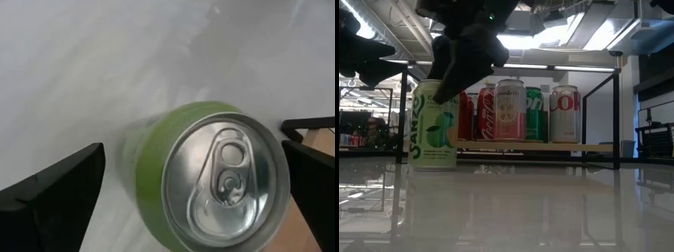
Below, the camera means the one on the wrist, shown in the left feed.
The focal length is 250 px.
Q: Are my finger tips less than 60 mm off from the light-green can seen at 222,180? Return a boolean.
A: True
